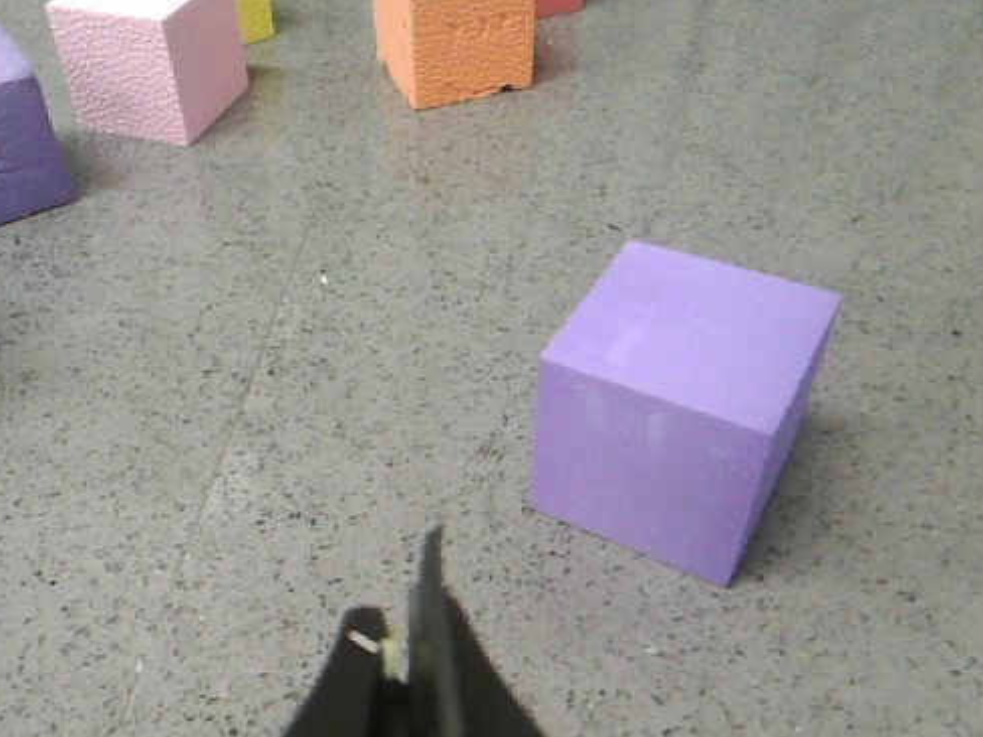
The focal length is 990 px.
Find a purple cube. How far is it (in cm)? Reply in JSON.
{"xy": [677, 375], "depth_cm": 24.4}
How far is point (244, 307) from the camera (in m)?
0.371
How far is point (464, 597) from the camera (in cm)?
27.2
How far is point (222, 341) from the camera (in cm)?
35.7
